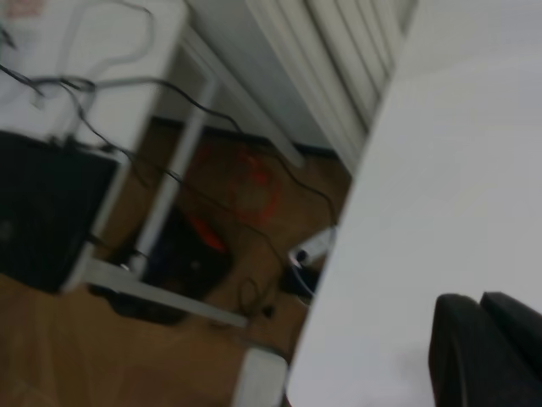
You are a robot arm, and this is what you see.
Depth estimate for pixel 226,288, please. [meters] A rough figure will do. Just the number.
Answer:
1.84
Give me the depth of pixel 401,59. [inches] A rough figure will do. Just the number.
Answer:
28
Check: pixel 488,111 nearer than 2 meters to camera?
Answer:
Yep
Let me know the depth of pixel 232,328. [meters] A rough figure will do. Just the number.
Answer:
1.77
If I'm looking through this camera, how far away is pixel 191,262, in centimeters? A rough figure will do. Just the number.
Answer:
170
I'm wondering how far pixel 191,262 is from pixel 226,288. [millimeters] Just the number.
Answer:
200
